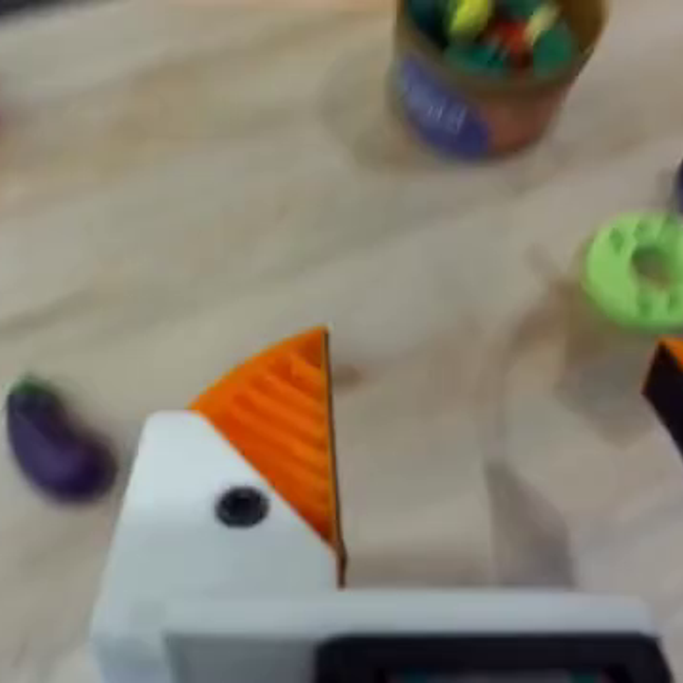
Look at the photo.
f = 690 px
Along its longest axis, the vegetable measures 84 millimeters.
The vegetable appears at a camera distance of 402 millimeters.
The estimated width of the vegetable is 46 millimeters.
